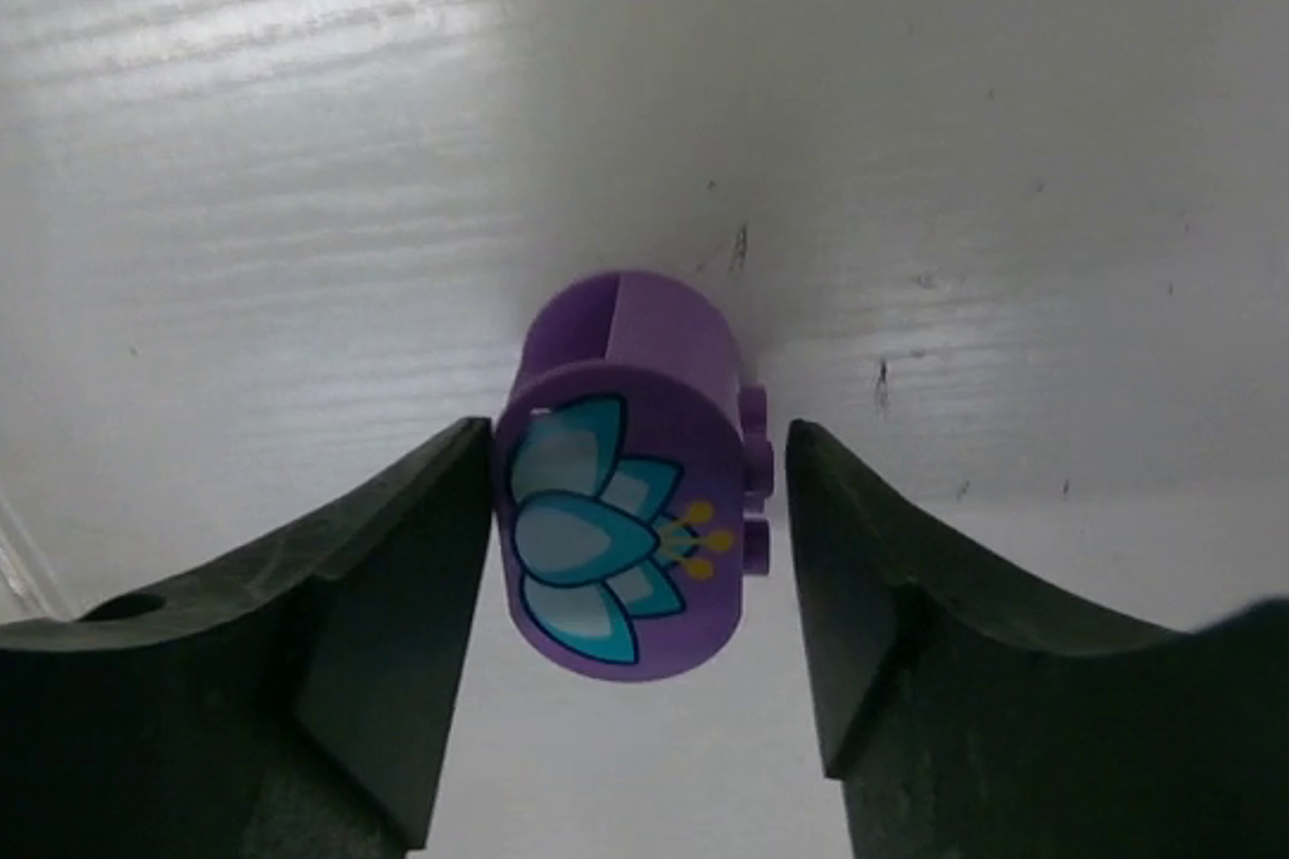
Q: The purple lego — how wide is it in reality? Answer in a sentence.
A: The purple lego has a width of 4.2 centimetres.
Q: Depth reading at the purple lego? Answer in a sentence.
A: The purple lego sits 13.8 centimetres from the camera.
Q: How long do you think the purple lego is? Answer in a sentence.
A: The span of the purple lego along its longest direction is 6.9 centimetres.
